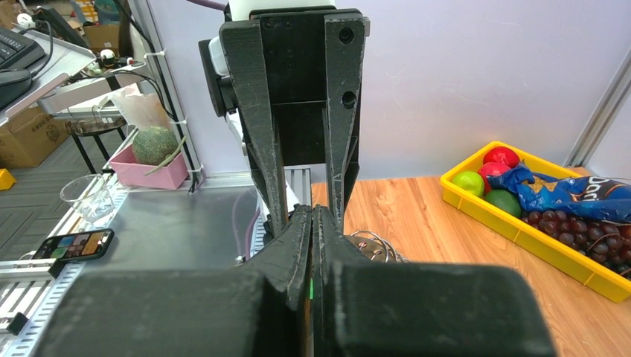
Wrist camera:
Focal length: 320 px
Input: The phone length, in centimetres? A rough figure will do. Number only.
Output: 15
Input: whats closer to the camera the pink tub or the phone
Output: phone
